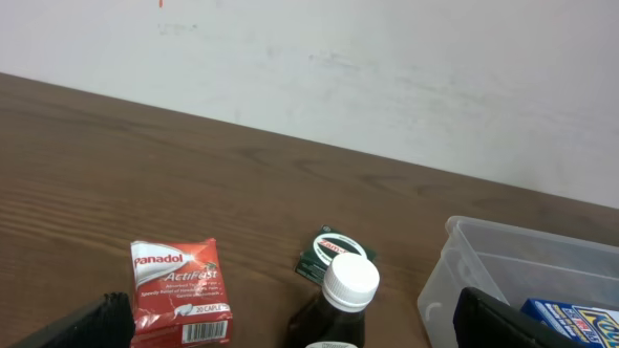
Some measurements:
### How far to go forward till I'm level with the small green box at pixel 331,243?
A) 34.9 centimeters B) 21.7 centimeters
B

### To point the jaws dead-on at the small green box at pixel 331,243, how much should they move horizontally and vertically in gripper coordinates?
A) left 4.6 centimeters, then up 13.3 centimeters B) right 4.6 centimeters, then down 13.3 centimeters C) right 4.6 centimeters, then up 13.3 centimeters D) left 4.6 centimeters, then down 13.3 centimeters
B

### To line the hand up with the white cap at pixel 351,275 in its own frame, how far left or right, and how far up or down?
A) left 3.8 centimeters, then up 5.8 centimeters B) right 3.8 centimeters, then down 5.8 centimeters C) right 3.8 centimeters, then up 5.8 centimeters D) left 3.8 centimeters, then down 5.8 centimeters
B

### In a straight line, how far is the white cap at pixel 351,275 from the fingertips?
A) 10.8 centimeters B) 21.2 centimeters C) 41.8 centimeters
A

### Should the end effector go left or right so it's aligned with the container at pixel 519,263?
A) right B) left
A

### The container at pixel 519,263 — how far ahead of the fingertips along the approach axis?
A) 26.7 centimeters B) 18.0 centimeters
B

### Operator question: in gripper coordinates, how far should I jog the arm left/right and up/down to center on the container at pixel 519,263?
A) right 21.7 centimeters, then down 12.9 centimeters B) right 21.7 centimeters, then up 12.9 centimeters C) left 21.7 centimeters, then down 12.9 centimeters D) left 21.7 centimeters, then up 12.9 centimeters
A

